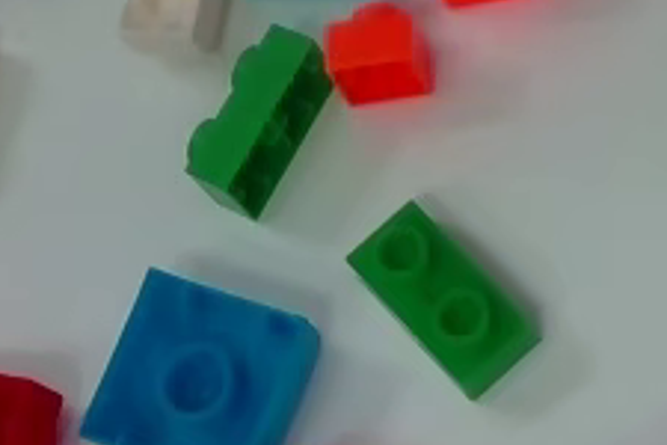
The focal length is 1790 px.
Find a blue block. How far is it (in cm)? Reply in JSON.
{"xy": [203, 381], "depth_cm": 30.0}
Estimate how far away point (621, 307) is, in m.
0.29
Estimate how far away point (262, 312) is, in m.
0.30
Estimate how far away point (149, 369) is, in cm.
30.3
